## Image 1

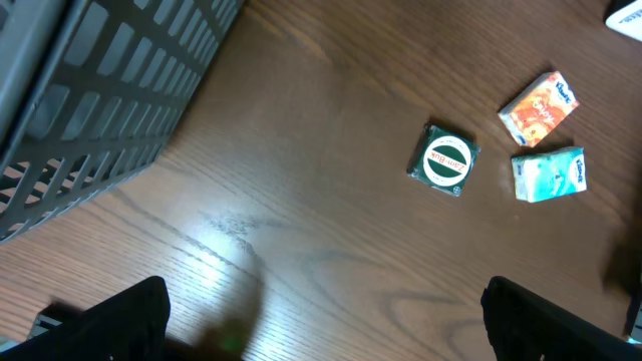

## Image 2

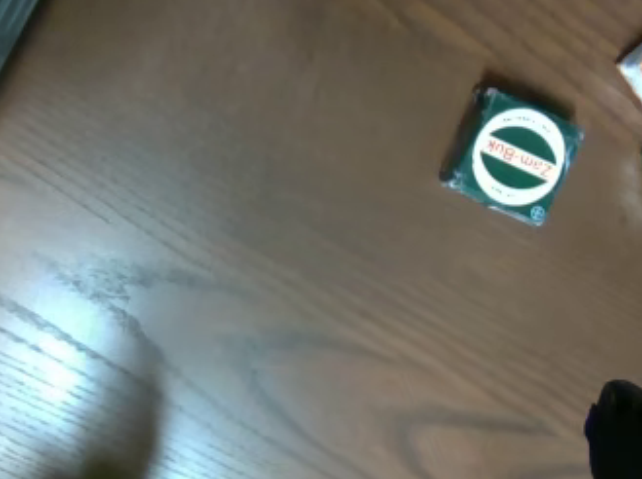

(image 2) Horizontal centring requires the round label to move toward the left.
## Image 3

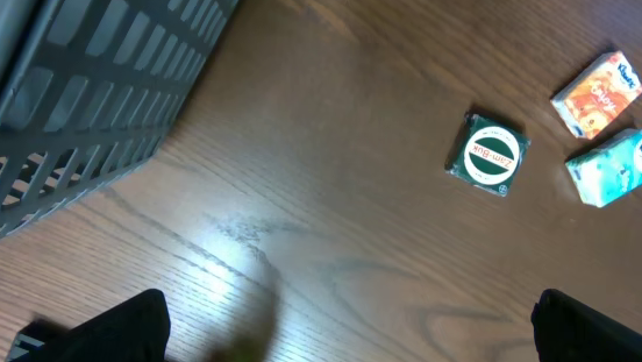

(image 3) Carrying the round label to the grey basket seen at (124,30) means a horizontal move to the left in the frame.
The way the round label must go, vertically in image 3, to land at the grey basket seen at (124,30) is up.
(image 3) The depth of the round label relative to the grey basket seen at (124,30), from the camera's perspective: farther.
